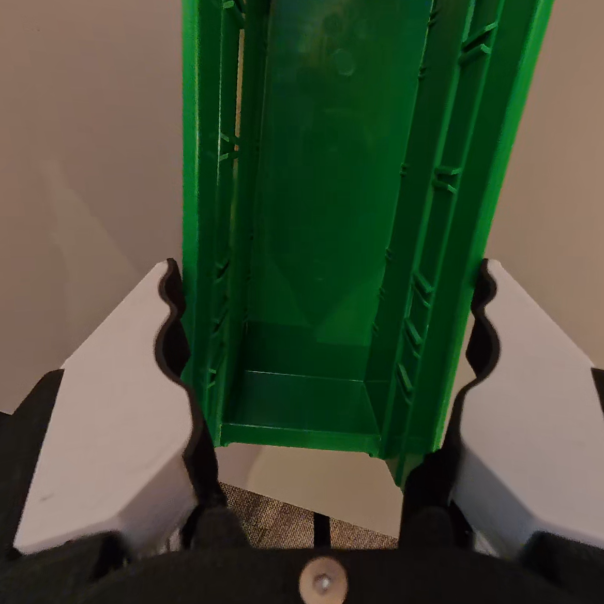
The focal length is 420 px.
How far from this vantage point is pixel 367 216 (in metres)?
0.221

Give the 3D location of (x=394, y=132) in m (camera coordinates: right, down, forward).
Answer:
(0.048, -0.085, 0.206)

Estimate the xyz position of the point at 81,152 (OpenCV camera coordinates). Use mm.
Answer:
(-126, -87, 251)

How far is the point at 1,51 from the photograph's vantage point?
0.766 ft

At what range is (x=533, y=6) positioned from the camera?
11.3cm

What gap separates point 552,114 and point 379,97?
0.114m

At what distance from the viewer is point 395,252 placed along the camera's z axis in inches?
8.50

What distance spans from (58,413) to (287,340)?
172 mm

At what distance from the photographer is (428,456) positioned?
16.8 cm

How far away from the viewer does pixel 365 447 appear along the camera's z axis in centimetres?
21.9

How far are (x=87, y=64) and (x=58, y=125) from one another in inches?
1.50

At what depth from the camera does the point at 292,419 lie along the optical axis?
223mm

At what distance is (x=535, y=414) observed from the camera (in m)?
0.074

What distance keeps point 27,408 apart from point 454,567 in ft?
0.249

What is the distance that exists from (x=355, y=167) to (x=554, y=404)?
0.164 metres

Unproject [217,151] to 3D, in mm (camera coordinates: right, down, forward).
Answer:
(-29, -53, 149)

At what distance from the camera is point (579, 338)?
28.1 centimetres
